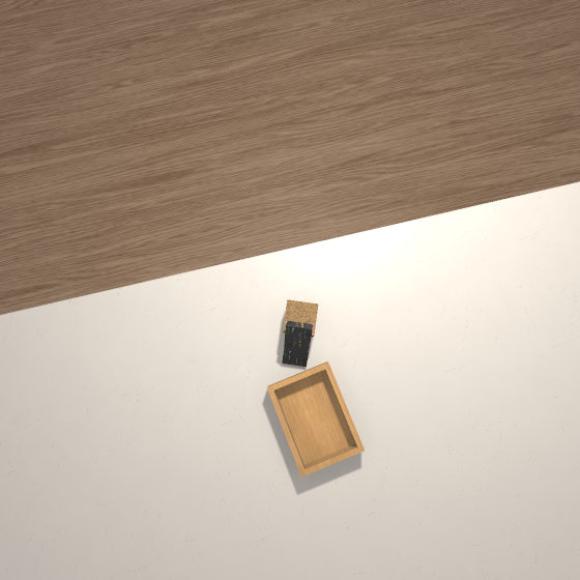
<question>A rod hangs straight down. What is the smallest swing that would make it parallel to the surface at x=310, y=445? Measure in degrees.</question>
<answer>90°</answer>
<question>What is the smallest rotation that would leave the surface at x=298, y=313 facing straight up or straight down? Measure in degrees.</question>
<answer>0°</answer>
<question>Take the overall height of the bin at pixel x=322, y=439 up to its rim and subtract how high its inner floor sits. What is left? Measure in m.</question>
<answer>0.03 m</answer>
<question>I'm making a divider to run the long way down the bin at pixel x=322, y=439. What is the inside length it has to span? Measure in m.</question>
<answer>0.13 m</answer>
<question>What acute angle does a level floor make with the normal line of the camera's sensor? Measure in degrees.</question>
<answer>82°</answer>
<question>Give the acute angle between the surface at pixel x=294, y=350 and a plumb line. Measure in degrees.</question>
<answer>39°</answer>
